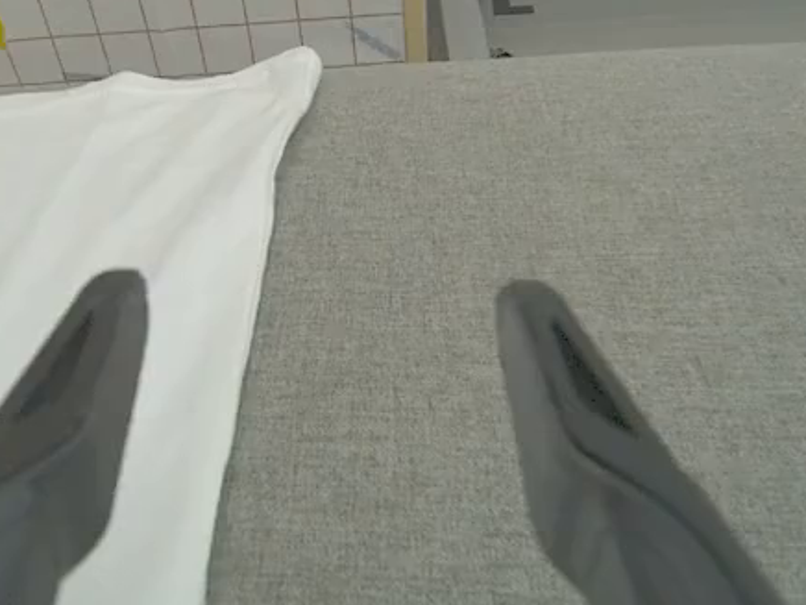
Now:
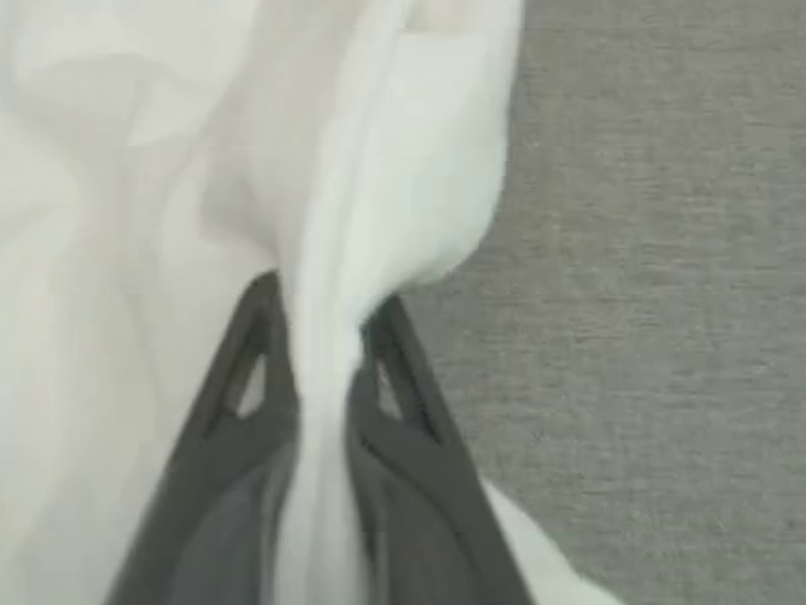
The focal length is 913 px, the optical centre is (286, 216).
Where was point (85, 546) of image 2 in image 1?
out of view
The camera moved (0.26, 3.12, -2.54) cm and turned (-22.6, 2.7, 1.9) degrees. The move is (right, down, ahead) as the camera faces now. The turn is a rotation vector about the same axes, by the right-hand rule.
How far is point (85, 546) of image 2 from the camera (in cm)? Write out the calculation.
Same point in image 1: out of view, so can't triangulate
Depth ≈ 15.7 cm
